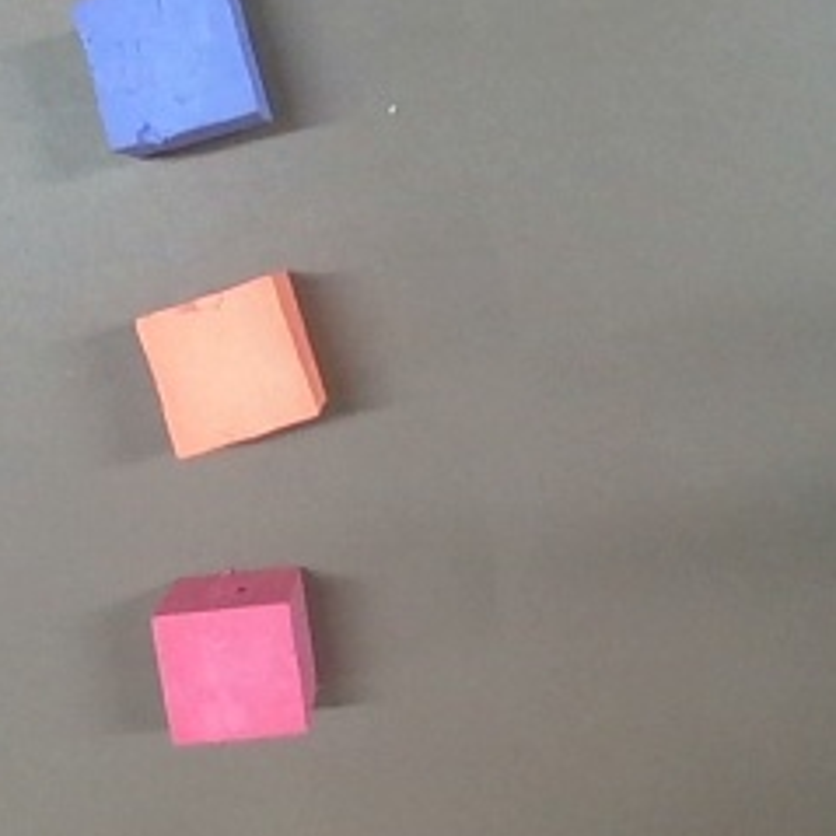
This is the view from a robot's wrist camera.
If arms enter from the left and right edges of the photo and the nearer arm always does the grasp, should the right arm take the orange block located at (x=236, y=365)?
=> no
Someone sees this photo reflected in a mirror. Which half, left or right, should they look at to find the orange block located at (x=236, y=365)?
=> right
